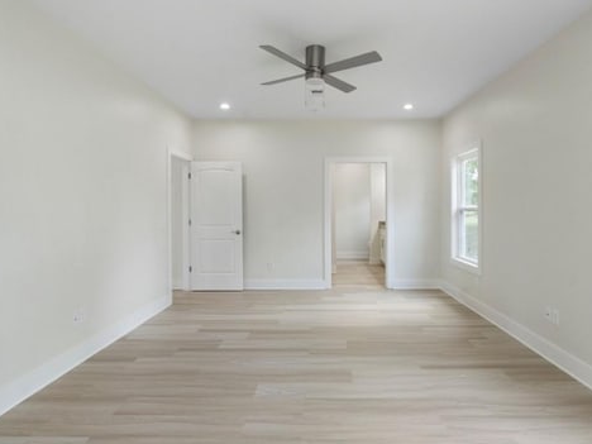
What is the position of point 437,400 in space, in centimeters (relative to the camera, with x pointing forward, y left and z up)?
(251, -91, -114)

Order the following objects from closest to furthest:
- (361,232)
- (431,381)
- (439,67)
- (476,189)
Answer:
(431,381)
(439,67)
(476,189)
(361,232)

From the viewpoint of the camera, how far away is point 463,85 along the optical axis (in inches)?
165

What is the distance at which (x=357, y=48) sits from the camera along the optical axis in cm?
323

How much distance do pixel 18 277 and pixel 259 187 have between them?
371cm

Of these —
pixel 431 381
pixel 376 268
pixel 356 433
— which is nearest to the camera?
pixel 356 433

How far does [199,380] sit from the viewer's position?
2.91 metres

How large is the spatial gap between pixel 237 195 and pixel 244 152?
2.23 ft

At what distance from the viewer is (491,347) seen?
11.2 ft

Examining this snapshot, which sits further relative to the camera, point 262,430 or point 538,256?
point 538,256

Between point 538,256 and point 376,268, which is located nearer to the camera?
point 538,256

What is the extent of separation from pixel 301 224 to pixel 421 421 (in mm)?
3925

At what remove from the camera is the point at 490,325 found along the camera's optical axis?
13.2 ft

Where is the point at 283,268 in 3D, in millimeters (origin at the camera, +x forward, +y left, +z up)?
(6029, 171, -707)

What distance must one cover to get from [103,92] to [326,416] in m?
3.19

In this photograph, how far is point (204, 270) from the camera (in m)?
5.94

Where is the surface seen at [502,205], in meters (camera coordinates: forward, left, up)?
(3.87, -2.10, 0.17)

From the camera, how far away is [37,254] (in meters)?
2.76

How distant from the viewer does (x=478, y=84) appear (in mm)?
4152

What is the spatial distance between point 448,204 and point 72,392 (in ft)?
15.9

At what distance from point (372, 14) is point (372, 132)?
3263 mm

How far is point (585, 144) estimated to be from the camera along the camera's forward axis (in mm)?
2597

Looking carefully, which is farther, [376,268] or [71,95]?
[376,268]
